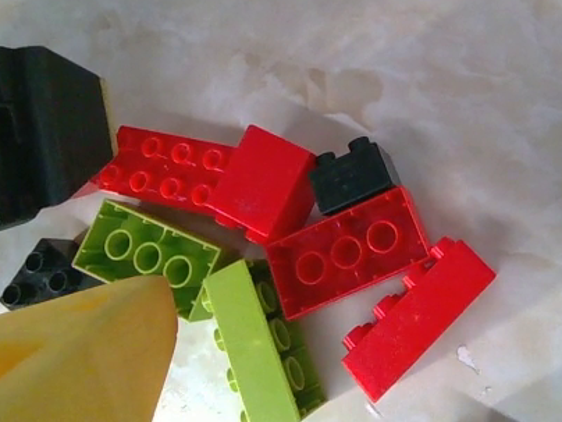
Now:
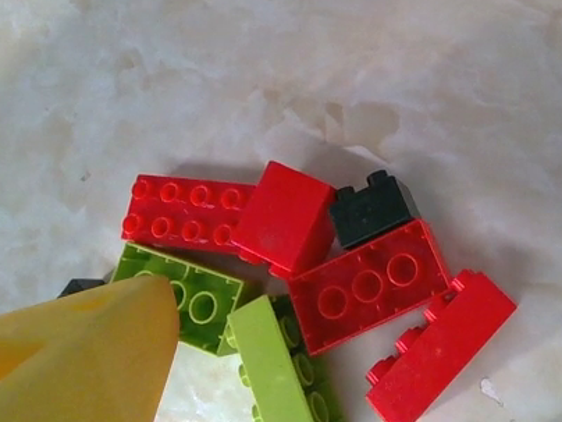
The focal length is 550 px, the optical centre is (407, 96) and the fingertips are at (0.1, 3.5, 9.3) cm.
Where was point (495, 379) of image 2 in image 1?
[472, 347]
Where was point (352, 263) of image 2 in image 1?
[331, 230]
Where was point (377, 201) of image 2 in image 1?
[358, 168]
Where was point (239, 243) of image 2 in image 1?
[217, 207]
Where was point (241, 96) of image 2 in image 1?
[221, 60]
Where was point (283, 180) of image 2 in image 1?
[262, 145]
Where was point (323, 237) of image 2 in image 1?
[302, 203]
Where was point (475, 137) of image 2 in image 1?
[458, 106]
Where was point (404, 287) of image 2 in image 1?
[383, 254]
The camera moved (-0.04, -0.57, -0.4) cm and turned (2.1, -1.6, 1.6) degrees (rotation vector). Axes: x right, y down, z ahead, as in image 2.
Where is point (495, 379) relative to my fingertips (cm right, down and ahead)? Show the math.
Same point in image 1: (472, 347)
Lens distortion: small
Without the rotation = (472, 347) rotated by (-2.1, 1.6, -1.6) degrees = (496, 371)
Disparity in y = 371 - 379 = -8 px, too small to triangulate
Depth ~ 22.2 cm
Right of the camera ~ 3.6 cm
Down from the camera ~ 11.6 cm
From the fingertips = (right, down, depth) - fingertips = (3.6, 11.6, 22.2) - (0.1, 3.5, 9.3) = (3.5, 8.1, 12.9) cm
Between the fingers? no
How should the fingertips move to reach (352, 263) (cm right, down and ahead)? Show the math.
Same point in image 1: (331, 230)
Lens distortion: small, but the shift is too small to rely on once the turn is undone
Depth ~ 23.0 cm
Right of the camera = (x - centre x) * depth / focal length = (352 - 407) * 23.0 / 550 = -2.3 cm
Down from the camera = (y - centre y) * depth / focal length = (263 - 96) * 23.0 / 550 = 7.0 cm
From the fingertips = (right, down, depth) - fingertips = (-2.3, 7.0, 23.0) - (0.1, 3.5, 9.3) = (-2.4, 3.5, 13.7) cm
Between the fingers? no
